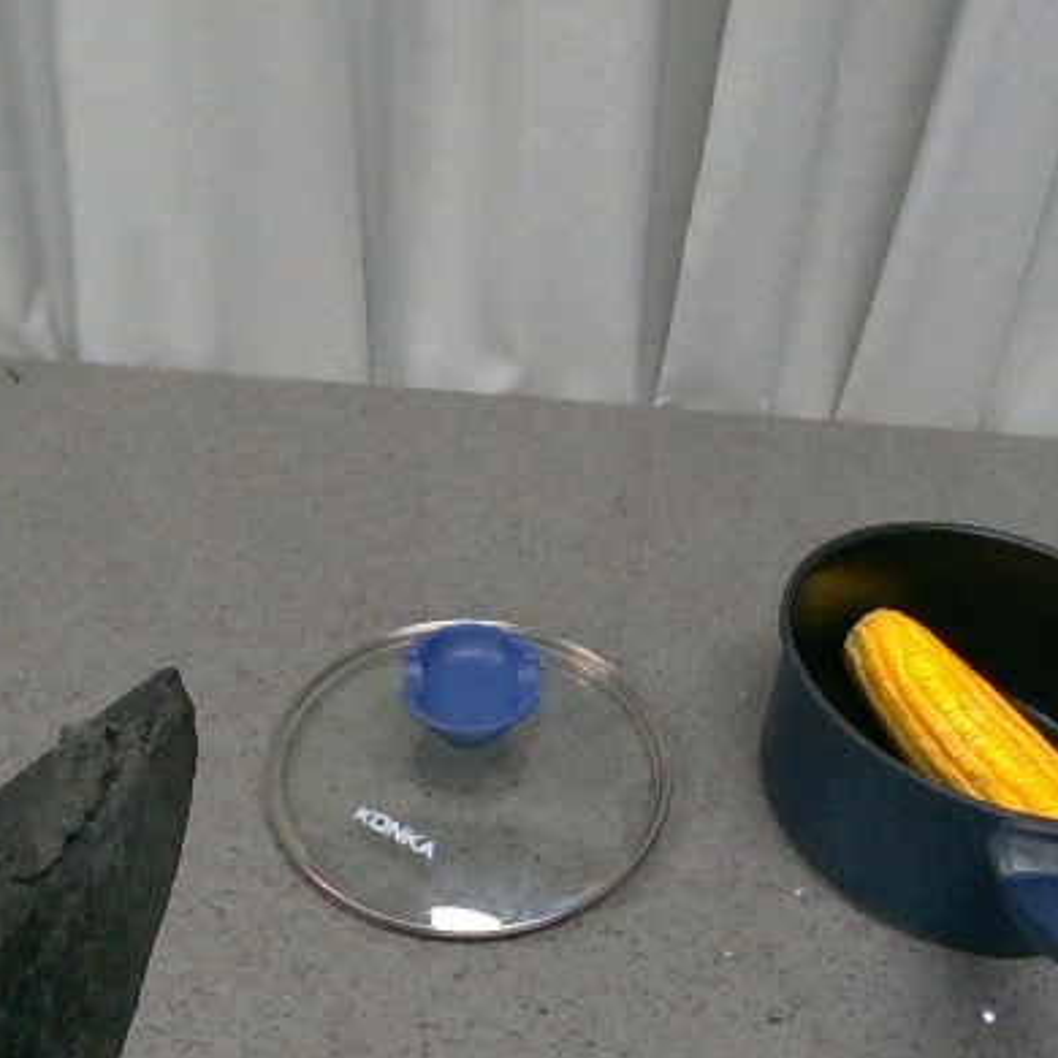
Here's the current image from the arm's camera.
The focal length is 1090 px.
Q: Would the centre of the photo get closer to the pot at (964,874) if the pot at (964,874) were nudged slightly leftward?
A: yes
Q: If a scanner bar swept this photo starting at its right side, which would it pass over later, the corn or the lid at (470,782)?
A: the lid
Q: To widen the gap between the corn and the lid by moving only the lid, should it be shoved right or left in the image?
A: left
